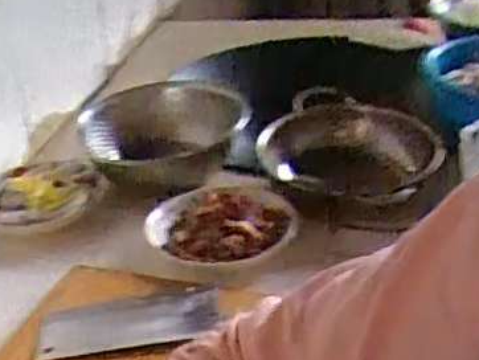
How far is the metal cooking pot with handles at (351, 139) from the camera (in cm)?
101.0
